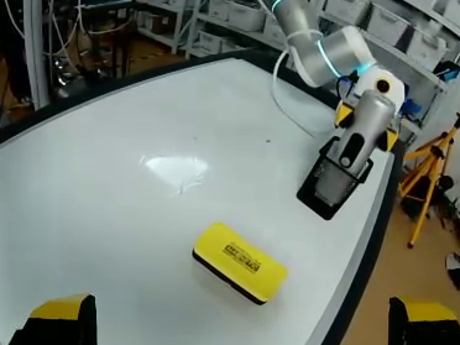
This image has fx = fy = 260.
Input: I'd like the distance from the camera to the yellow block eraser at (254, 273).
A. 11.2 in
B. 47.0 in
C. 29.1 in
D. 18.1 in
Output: A
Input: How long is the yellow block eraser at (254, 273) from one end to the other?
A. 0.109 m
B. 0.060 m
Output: A
